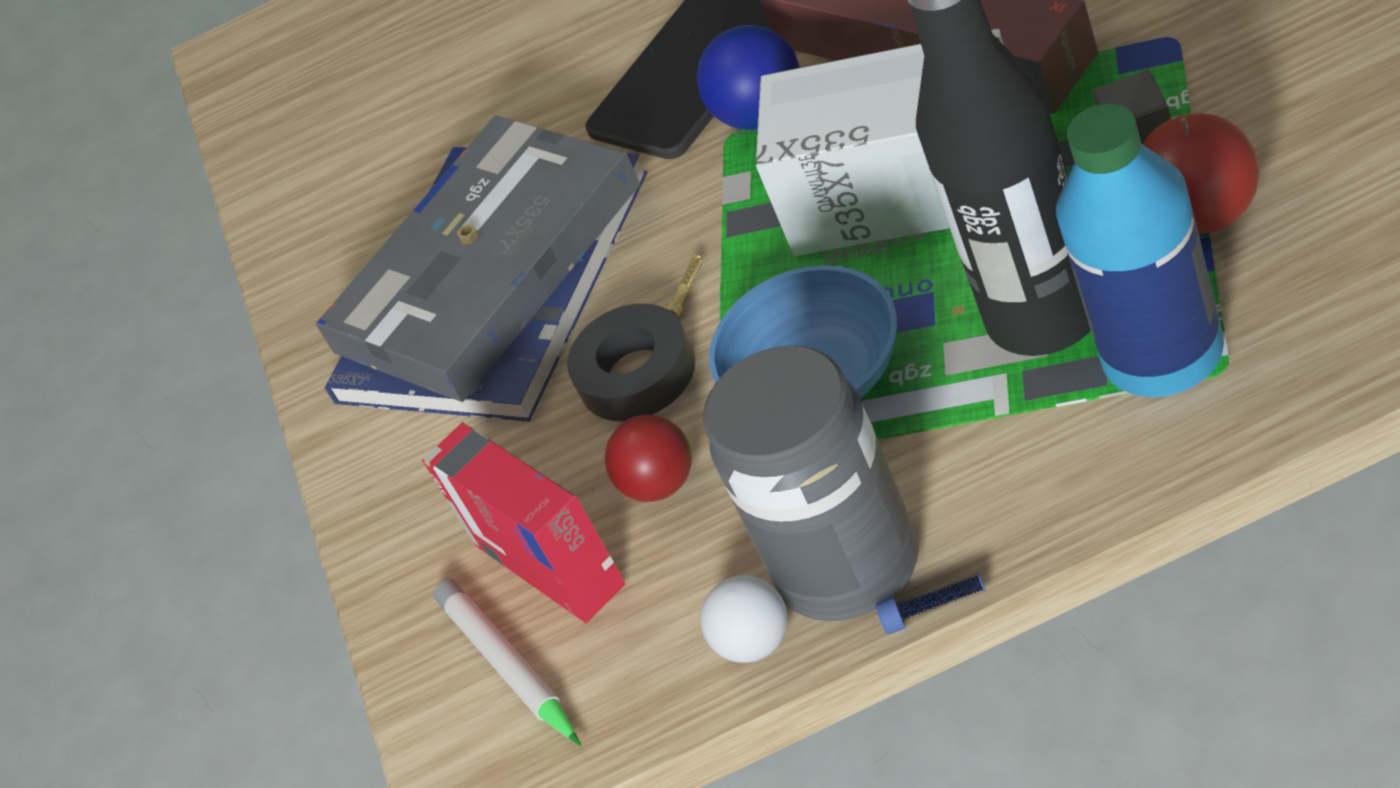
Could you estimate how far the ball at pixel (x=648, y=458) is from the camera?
Relative to the camera, the ball at pixel (x=648, y=458) sits at a depth of 1.23 m.
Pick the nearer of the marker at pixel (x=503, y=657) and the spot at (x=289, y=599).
Comparing how far the marker at pixel (x=503, y=657) and the spot at (x=289, y=599) are from the camera, the nearer is the marker at pixel (x=503, y=657).
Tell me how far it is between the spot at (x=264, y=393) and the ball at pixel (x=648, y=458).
The segment joining the spot at (x=264, y=393) and the ball at pixel (x=648, y=458) has a length of 1.53 m.
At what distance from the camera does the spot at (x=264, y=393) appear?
The spot at (x=264, y=393) sits 2.70 m from the camera.
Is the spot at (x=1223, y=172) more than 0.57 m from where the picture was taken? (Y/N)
Y
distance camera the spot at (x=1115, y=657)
The distance from the camera to the spot at (x=1115, y=657) is 2.16 m.
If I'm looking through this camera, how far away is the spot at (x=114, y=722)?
In camera coordinates, the spot at (x=114, y=722) has a depth of 2.47 m.
